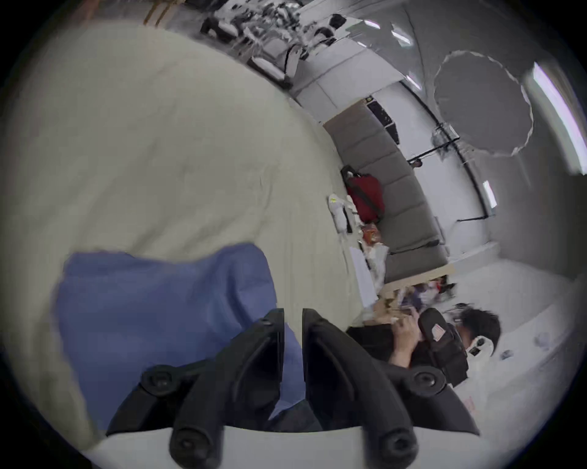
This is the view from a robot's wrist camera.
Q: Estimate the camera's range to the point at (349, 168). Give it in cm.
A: 83.0 centimetres
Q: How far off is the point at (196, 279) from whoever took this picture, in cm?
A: 15.8 centimetres
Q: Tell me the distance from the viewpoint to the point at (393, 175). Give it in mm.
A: 764 millimetres
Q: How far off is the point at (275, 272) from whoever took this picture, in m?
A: 0.261 metres
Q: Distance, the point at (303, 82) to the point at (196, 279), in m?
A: 3.644 metres
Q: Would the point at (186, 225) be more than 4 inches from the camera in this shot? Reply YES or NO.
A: YES
